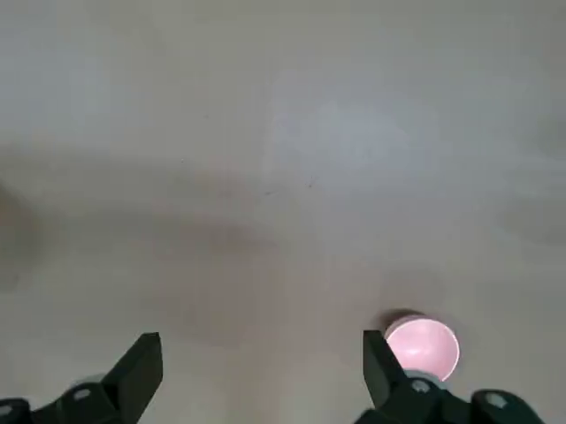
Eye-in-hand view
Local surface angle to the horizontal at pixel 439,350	32 deg
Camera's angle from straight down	10 deg
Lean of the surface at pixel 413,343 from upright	88 deg
